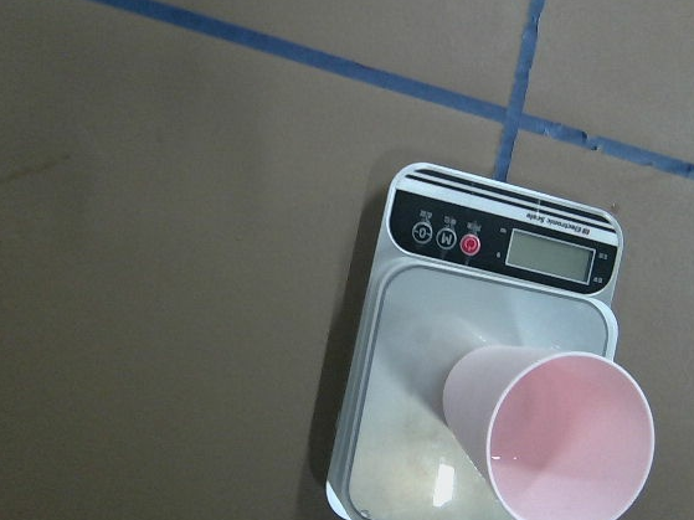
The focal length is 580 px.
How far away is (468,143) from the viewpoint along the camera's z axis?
1.220 ft

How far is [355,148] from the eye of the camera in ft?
1.187

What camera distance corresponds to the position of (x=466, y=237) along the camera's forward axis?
1.149 ft

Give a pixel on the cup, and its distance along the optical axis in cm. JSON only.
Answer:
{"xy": [551, 441], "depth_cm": 31.4}

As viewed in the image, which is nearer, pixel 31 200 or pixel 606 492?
pixel 606 492

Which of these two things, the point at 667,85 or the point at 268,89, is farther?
the point at 667,85

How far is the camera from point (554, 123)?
0.380m

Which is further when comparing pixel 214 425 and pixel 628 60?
pixel 628 60

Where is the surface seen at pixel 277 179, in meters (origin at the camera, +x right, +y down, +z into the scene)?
(-0.043, -0.049, 0.355)

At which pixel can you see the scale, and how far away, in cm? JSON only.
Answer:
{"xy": [415, 410], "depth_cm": 34.5}

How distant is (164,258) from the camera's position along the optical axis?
0.345 metres

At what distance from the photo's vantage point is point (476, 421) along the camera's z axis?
0.284 meters

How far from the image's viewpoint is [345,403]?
350mm

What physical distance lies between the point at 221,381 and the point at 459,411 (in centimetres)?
14.2

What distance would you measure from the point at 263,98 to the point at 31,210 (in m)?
0.150

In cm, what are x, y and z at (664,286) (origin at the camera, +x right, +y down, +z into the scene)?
(21.6, 1.8, 39.0)

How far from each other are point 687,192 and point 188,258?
335mm

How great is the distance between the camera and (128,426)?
34.2 cm

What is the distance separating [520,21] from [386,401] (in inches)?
10.17
